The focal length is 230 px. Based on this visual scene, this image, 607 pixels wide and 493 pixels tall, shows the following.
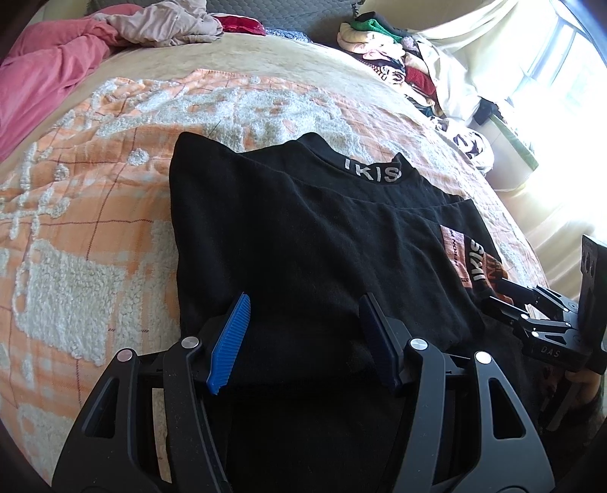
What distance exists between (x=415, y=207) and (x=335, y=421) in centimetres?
23.3

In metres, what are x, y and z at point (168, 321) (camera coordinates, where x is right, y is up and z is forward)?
(-0.076, -0.046, 0.111)

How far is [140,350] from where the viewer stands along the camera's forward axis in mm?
95

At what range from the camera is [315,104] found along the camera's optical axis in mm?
351

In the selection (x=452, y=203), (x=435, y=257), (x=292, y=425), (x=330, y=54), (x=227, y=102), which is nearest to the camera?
(x=292, y=425)

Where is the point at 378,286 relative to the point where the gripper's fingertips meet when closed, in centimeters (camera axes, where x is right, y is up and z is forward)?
(4.8, 0.6, 1.1)

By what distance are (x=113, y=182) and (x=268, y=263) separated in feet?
0.500

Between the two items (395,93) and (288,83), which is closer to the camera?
(288,83)

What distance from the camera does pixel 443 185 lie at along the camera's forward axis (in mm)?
327

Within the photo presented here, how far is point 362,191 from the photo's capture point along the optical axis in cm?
21.9

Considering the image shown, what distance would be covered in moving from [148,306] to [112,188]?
0.107 metres

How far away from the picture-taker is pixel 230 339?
0.276 ft

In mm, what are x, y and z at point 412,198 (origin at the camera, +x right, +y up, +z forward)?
(132, 51, 256)

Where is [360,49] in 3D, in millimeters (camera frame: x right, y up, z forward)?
(378, 1266, 1121)

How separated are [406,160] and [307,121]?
0.144m

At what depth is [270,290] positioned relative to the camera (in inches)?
4.68

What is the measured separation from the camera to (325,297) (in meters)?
0.121

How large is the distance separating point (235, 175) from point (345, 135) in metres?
0.210

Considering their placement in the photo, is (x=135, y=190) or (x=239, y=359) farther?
(x=135, y=190)

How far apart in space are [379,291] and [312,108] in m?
0.317

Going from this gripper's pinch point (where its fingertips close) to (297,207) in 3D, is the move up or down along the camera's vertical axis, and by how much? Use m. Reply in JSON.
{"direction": "up", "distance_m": 0.056}

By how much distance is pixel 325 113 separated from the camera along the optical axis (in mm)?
341

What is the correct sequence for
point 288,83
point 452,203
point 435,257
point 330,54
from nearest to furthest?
point 435,257
point 452,203
point 288,83
point 330,54

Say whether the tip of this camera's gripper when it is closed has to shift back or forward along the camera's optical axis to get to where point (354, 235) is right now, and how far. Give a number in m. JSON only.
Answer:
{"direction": "forward", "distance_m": 0.031}

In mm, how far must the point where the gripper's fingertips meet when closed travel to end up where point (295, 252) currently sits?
29

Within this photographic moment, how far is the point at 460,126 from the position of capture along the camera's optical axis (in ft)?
3.941

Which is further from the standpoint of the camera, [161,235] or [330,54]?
[330,54]
